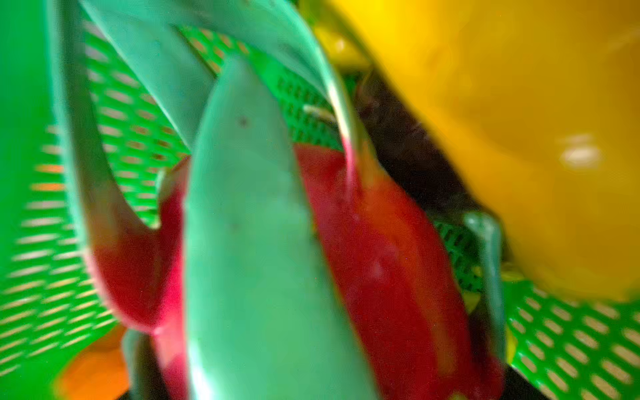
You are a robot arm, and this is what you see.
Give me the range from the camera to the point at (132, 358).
about 6.7 cm
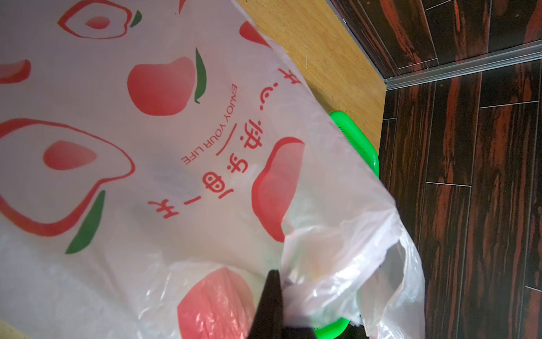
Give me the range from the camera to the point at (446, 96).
about 64.2 cm
